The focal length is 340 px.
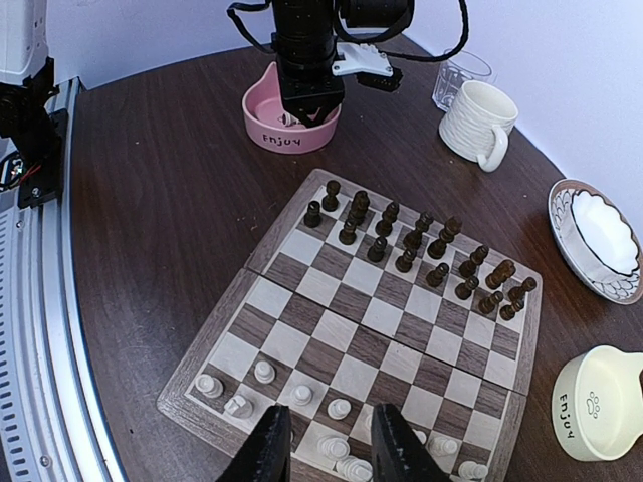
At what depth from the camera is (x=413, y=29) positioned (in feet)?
2.27

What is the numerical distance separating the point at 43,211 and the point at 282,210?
0.30m

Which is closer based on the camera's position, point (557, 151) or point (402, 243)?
point (402, 243)

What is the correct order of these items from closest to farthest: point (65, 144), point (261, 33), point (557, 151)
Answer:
1. point (65, 144)
2. point (557, 151)
3. point (261, 33)

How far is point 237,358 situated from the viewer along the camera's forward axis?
9.84 inches

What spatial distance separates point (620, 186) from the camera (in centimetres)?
40.7

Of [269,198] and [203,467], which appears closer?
[203,467]

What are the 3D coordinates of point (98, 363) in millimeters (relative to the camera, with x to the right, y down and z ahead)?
(-206, 113, 247)

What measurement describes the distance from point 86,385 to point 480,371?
1.157 ft

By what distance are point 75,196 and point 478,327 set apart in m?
0.47

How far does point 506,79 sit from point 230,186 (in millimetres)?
534

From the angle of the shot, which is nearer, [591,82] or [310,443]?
[310,443]

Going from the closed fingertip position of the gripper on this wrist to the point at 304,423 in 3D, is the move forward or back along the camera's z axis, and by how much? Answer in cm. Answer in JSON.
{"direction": "forward", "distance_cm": 13.8}

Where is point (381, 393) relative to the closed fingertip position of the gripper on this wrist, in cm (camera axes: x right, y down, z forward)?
(4.1, 6.8, 15.7)

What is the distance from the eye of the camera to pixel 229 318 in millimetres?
266

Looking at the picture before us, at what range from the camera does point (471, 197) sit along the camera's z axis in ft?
1.37

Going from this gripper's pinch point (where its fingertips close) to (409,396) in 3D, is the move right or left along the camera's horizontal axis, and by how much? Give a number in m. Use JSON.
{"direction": "right", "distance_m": 0.065}

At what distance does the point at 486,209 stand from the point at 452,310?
7.05 inches

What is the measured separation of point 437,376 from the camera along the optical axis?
0.854 feet

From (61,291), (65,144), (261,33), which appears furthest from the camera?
(261,33)

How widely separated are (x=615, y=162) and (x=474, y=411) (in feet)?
1.51

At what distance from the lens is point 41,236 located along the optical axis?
0.997 feet

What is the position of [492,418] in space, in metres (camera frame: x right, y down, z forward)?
(0.143, 0.155, 0.242)

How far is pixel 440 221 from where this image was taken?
386 mm

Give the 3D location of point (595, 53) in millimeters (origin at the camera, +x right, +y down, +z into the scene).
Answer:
(421, -289, 364)

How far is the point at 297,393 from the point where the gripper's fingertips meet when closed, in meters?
0.16

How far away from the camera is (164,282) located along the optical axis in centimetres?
30.0
